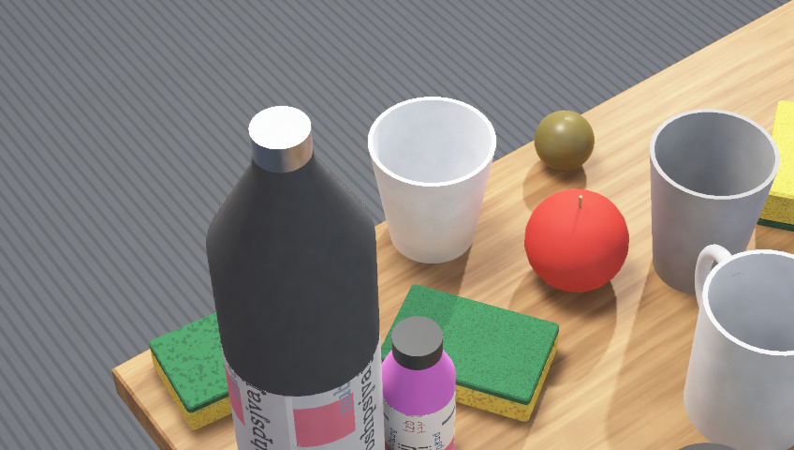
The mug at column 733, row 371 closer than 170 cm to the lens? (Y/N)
Y
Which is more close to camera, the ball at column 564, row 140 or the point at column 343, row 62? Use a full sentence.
Comparing the ball at column 564, row 140 and the point at column 343, row 62, the smaller distance from the camera belongs to the ball at column 564, row 140.
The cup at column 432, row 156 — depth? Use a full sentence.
The z-distance from the camera to the cup at column 432, row 156 is 112.6 cm.
